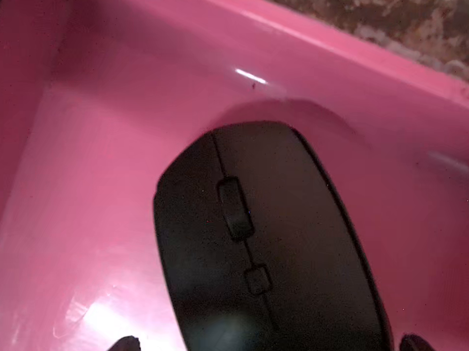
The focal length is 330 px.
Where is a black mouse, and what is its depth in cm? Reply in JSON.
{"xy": [257, 248], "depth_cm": 9.3}
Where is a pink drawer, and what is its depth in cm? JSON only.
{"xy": [361, 65], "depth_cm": 8.4}
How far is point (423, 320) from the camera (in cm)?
11.7
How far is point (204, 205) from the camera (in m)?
0.098
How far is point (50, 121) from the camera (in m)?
0.122
